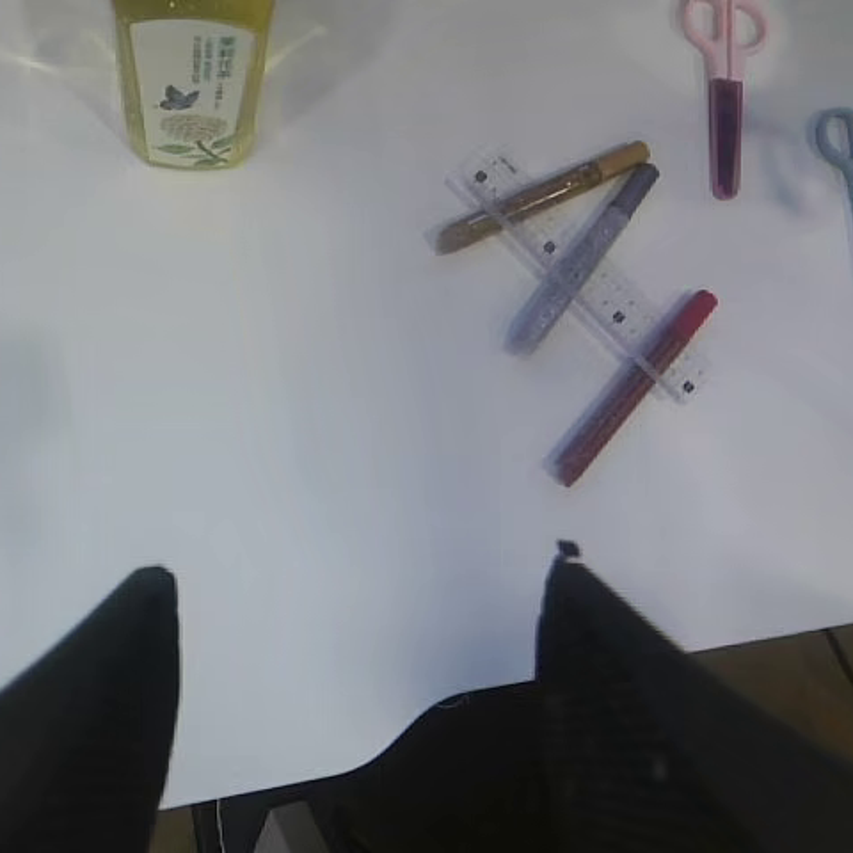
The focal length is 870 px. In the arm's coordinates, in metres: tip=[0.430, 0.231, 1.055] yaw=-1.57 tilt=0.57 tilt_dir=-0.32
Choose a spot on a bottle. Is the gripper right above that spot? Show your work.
Bottle: pixel (191, 54)
Going straight down, the gripper lands at: (225, 567)
Gap right in the picture: about -0.025 m
Gap up in the picture: about 0.187 m
Picture right, in the arm's axes = (cos(yaw), sin(yaw)) = (cos(-1.57), sin(-1.57)) = (0.001, -1.000)
Picture up, in the arm's axes = (-sin(yaw), cos(yaw)) = (1.000, 0.001)
Move = gap right * picture right + gap up * picture up = -0.025 * (0.001, -1.000) + 0.187 * (1.000, 0.001) = (0.187, 0.025) m
Goal = tip + move = (0.430, 0.231) + (0.187, 0.025) = (0.617, 0.256) m
Length of the move = sqrt(0.187^2 + 0.025^2) = 0.189 m
Lined up (within 0.02 m)? 0.189 >= 0.02, so no
